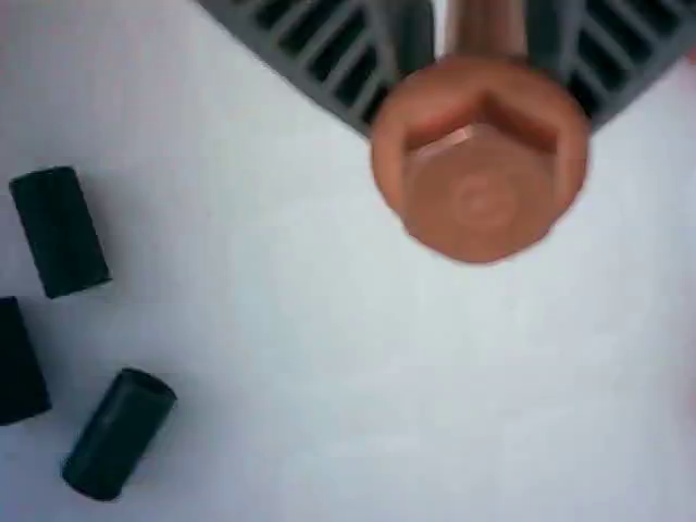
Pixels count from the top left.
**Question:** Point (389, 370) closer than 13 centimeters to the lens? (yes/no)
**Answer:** no

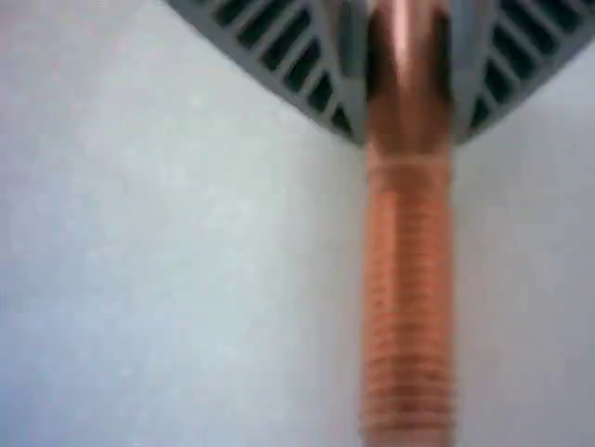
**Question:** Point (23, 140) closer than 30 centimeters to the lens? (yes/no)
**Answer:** yes

